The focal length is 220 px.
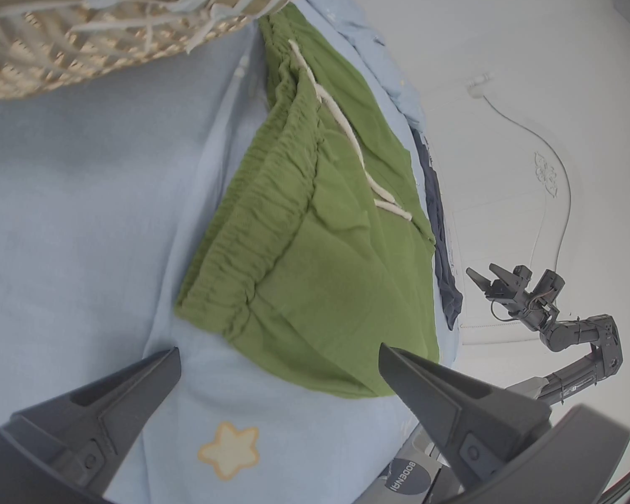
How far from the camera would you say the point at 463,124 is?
99.3 cm

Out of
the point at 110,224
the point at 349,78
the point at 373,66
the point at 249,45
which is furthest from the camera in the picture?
the point at 373,66

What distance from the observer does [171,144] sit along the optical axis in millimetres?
88

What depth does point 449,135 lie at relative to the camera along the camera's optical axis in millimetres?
1045

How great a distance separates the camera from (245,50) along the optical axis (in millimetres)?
137

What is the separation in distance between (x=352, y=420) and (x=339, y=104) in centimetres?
29.7

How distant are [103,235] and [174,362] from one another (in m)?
0.060

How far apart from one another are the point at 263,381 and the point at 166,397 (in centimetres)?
5.5

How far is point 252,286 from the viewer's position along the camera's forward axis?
0.323 feet

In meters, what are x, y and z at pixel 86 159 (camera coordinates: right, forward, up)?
(-0.094, 0.056, 0.039)

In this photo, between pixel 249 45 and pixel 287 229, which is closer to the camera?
pixel 287 229

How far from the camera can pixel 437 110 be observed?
110.5cm

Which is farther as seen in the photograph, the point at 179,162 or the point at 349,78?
the point at 349,78

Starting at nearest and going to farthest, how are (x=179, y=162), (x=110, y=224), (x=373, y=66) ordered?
(x=110, y=224)
(x=179, y=162)
(x=373, y=66)

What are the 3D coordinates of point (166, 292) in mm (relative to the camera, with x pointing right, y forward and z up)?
(-63, 80, -18)

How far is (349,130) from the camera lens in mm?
165

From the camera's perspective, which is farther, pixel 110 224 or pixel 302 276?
pixel 302 276

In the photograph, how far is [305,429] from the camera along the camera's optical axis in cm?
12.9

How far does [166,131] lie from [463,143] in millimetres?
1362

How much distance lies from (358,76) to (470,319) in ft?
3.408

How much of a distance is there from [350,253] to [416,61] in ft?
6.400

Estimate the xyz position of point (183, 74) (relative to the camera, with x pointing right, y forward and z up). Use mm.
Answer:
(-77, 93, 110)

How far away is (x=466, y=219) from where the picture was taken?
37.20 inches
